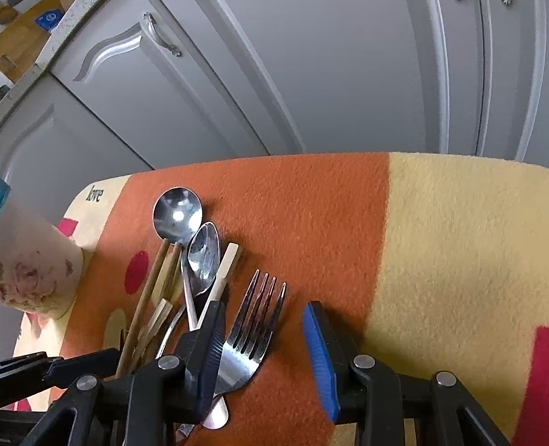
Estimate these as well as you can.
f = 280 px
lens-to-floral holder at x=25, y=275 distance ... 17.0 cm
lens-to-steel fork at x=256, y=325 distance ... 13.2 cm
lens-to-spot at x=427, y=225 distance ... 12.3 cm
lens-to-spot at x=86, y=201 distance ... 31.7 cm
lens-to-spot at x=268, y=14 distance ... 31.5 cm
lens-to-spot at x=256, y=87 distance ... 45.8 cm
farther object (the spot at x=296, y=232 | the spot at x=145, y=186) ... the spot at x=145, y=186
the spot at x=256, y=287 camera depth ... 14.4 cm
